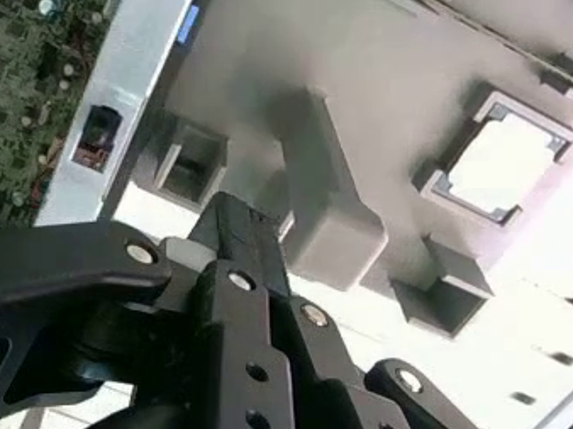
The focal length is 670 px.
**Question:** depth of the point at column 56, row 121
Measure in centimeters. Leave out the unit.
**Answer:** 33.9

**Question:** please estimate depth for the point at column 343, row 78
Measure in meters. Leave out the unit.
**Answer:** 0.359

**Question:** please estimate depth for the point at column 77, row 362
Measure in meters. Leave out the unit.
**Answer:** 0.103

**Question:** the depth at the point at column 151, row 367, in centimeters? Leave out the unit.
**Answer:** 10.9

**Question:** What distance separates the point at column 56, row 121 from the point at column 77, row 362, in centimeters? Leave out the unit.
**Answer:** 26.1

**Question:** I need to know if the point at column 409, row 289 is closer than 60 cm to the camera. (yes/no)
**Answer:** Yes

